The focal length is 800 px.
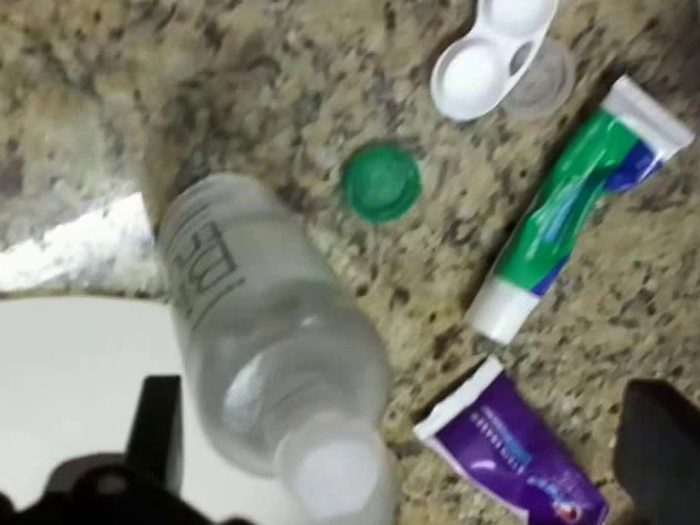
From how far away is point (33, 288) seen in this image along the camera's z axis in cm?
31.1

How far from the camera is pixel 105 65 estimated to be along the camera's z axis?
0.29 metres

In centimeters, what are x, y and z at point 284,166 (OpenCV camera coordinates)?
(-2.7, -3.8, 32.2)

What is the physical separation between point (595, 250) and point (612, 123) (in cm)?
6.5

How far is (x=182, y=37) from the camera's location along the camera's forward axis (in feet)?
0.96

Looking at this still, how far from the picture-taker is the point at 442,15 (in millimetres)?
320

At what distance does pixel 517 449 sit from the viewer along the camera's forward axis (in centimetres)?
38.4

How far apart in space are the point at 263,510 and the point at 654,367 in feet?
0.68

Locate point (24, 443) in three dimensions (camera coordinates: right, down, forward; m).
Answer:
(-0.144, 0.080, 0.337)

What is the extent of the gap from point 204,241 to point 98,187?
0.07 m

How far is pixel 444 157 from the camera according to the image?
34.2 cm

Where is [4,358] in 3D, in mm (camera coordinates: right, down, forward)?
(-144, 40, 319)

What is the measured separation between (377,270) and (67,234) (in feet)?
0.43

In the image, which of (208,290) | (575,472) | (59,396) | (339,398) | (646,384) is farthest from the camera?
(575,472)

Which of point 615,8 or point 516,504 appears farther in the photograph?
point 516,504

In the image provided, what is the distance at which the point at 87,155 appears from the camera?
0.30 meters

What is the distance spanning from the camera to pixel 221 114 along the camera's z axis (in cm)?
30.8

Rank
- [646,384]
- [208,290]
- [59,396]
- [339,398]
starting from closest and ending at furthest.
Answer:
[646,384] < [339,398] < [208,290] < [59,396]

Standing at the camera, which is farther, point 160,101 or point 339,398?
point 160,101

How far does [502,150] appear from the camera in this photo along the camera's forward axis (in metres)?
0.35

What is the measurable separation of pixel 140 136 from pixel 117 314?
0.08 meters

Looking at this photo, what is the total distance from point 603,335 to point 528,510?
0.09 meters
